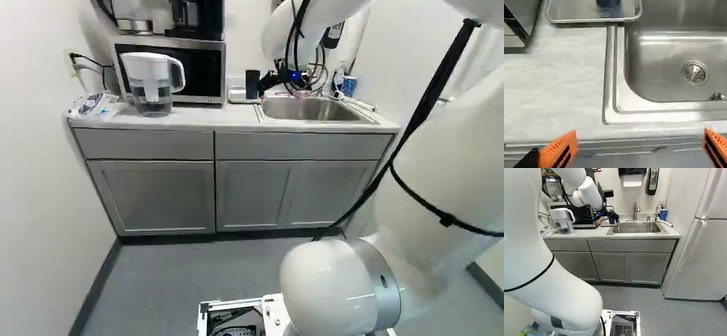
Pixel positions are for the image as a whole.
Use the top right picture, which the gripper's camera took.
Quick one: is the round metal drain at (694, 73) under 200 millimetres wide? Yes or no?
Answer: yes
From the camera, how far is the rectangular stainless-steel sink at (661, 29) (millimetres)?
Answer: Roughly 637 millimetres.
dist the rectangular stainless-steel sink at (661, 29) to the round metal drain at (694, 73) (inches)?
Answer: It's about 9 inches.
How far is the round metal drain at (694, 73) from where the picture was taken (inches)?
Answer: It's 23 inches away.
